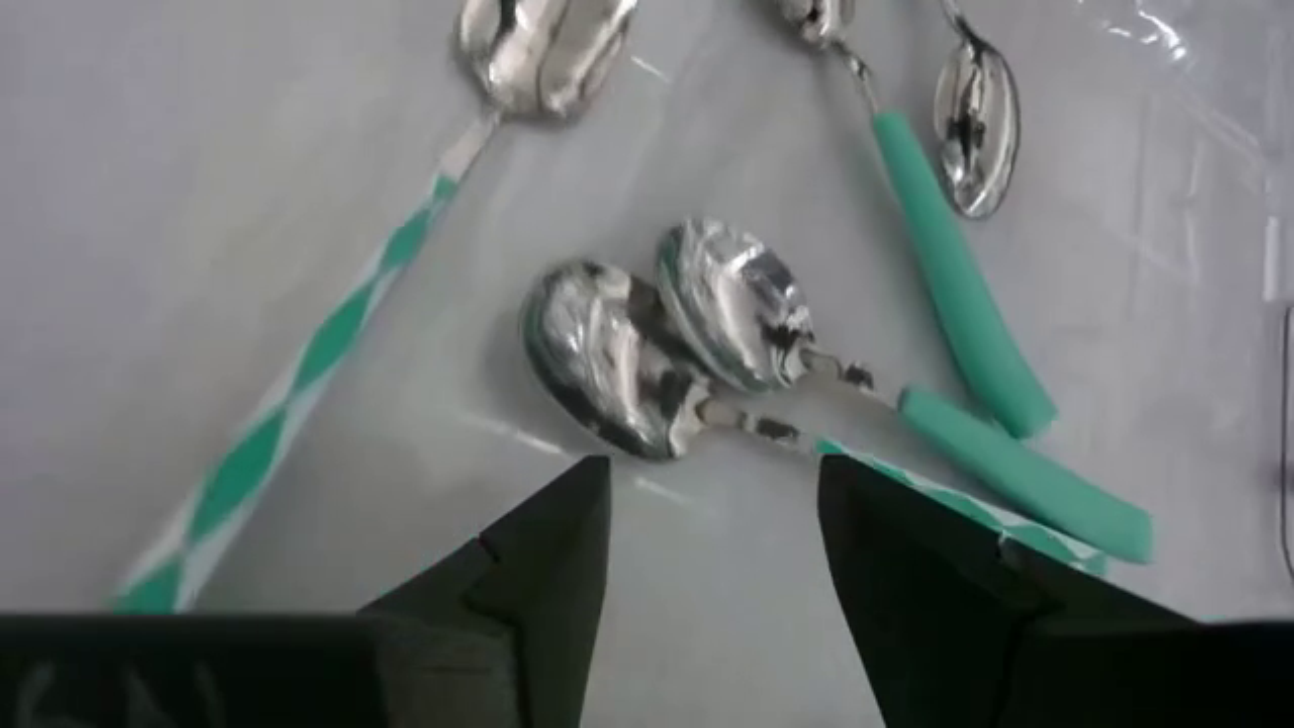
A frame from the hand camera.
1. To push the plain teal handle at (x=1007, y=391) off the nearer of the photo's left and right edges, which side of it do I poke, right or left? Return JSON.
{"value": "left"}
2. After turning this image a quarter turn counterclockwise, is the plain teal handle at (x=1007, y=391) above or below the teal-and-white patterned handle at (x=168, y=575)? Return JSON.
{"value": "above"}
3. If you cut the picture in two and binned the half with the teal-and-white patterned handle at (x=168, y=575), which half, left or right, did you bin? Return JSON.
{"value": "left"}
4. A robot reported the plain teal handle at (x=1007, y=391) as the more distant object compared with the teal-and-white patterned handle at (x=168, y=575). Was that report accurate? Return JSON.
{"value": "yes"}
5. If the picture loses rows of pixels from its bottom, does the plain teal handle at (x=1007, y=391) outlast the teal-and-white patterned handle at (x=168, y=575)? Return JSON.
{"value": "yes"}
